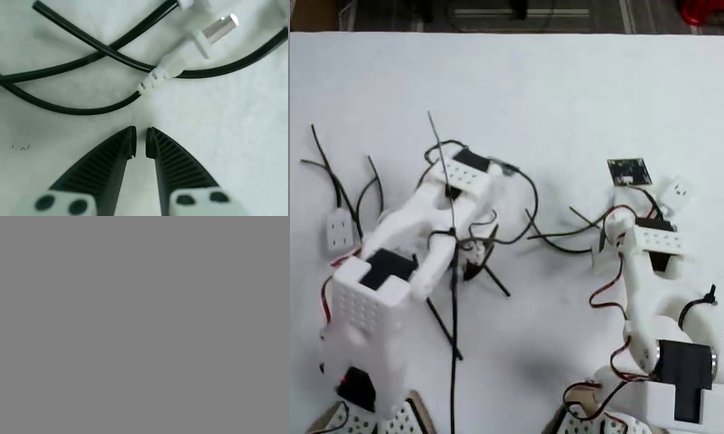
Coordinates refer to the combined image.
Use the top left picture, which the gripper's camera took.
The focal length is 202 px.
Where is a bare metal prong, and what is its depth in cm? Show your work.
Location: (220, 25)
Edges: (207, 37), (236, 17)
Apparent size = sqrt((236 - 207)**2 + (37 - 17)**2) = 35 px
Physical size ~ 1.5 cm
Depth = focal length * physical size / apparent size = 202 * 1.5 / 35 = 8.7 cm
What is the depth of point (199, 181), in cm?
8.3
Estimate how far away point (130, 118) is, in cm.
11.8
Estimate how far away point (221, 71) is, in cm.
10.5
